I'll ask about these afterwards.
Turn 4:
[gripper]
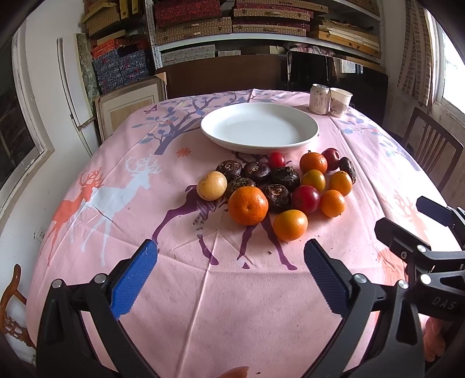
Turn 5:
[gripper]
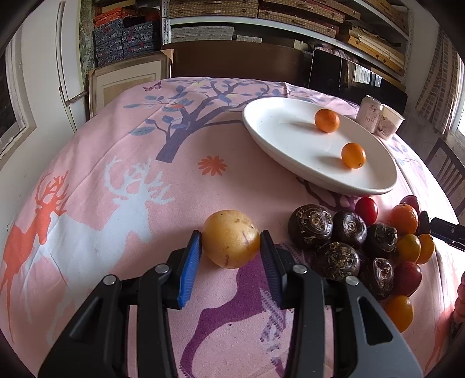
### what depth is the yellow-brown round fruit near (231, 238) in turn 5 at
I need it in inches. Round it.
4 inches

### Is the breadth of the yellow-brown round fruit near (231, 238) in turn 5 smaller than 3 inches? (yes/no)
yes

